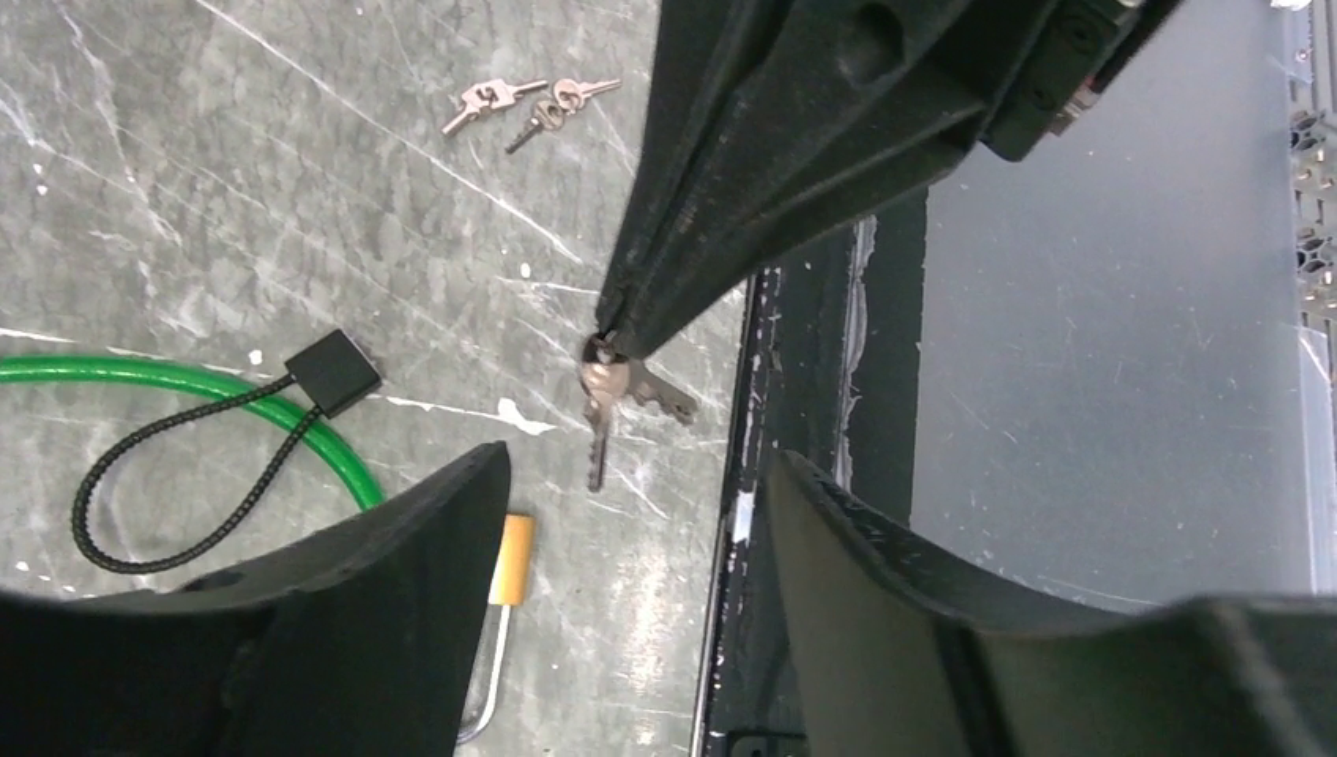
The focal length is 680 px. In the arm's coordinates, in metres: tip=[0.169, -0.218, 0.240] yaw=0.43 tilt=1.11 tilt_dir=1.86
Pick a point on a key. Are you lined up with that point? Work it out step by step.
Key: at (573, 93)
Spot straight below the gripper: (536, 498)
Error right in the picture ≈ 0.007 m
Error up in the picture ≈ 0.239 m
Picture right, in the arm's axes = (cos(yaw), sin(yaw)) = (cos(0.43), sin(0.43)) = (0.909, 0.417)
Picture up, in the arm's axes = (-sin(yaw), cos(yaw)) = (-0.417, 0.909)
Move = error right × picture right + error up × picture up = 0.007 × (0.909, 0.417) + 0.239 × (-0.417, 0.909) = (-0.093, 0.220) m
Target = tip + move = (0.169, -0.218) + (-0.093, 0.220) = (0.076, 0.002) m
Distance to move = √((-0.093)² + 0.220²) = 0.239 m
Lined up (within 0.02 m)? 0.239 ≥ 0.02, so no
